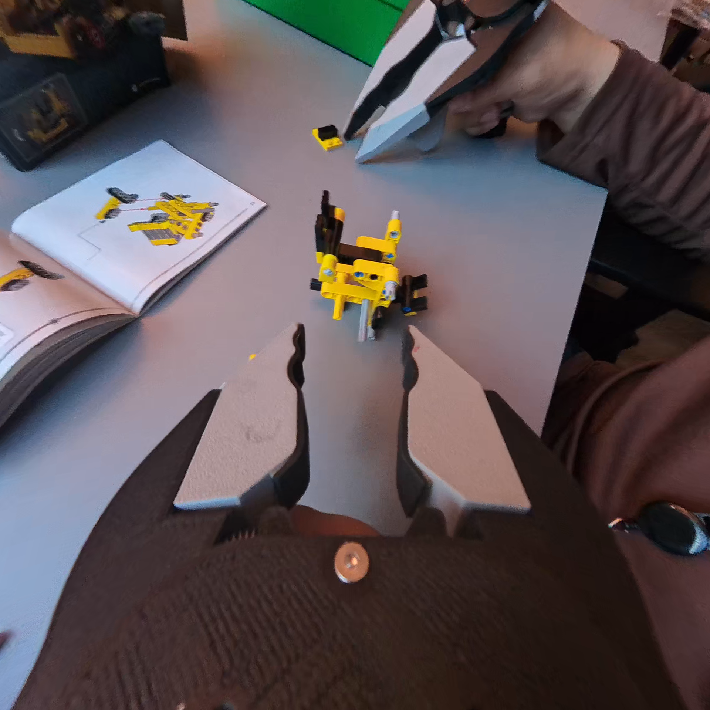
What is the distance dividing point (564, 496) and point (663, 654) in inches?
9.08

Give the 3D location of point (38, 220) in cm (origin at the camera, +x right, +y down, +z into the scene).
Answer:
(-19.9, -8.4, 18.7)

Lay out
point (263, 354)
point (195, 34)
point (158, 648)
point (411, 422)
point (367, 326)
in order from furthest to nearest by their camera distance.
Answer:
point (195, 34) → point (367, 326) → point (263, 354) → point (411, 422) → point (158, 648)

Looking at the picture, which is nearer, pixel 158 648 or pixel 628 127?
pixel 158 648

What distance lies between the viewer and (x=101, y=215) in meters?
0.196

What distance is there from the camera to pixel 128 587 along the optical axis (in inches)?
1.98

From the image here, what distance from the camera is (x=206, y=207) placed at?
214mm

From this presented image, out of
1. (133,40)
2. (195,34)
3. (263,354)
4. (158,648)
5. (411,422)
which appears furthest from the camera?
(195,34)

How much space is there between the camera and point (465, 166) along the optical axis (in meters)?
0.276

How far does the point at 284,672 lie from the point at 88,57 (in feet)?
1.109

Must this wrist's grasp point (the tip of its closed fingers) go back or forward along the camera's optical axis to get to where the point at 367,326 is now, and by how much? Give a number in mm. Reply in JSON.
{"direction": "forward", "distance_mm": 36}

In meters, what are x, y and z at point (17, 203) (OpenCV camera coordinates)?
(-0.221, -0.100, 0.196)

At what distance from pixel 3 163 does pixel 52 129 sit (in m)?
0.041

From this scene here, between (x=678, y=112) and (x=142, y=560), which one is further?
(x=678, y=112)

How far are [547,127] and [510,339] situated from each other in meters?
0.237

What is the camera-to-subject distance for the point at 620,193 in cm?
30.1

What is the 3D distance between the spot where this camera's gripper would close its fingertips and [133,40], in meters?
0.277

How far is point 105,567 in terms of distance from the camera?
5.3 cm

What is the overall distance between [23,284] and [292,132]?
0.732 feet

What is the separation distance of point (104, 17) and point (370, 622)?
0.347 meters

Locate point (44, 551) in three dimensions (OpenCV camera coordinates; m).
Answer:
(-0.138, 0.087, 0.132)

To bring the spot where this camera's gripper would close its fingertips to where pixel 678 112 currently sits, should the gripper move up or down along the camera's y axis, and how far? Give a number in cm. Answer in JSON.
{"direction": "up", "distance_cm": 18.8}

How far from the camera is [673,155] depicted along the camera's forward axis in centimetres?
26.4

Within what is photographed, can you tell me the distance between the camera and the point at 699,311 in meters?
0.323

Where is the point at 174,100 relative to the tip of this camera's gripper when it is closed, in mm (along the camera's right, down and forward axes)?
(-153, -202, 101)

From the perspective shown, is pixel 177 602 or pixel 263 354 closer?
pixel 177 602

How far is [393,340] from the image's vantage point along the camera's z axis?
0.651ft
